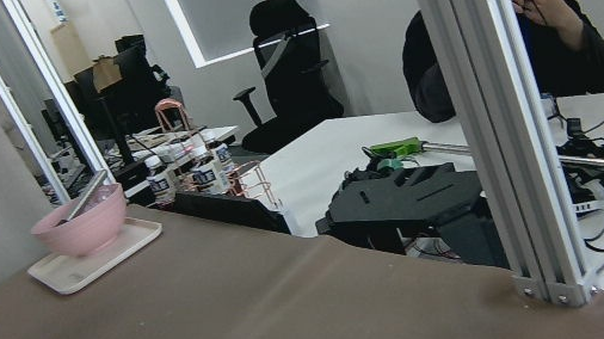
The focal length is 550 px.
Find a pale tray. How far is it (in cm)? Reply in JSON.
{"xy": [102, 257], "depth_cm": 111.4}
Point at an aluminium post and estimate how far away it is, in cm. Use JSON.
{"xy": [476, 85], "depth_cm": 44.0}
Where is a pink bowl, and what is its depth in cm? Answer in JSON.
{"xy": [76, 219], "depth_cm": 110.1}
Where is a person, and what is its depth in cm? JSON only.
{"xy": [558, 48], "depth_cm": 138.1}
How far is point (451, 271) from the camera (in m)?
0.602
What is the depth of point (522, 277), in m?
0.505
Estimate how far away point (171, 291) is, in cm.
84.4
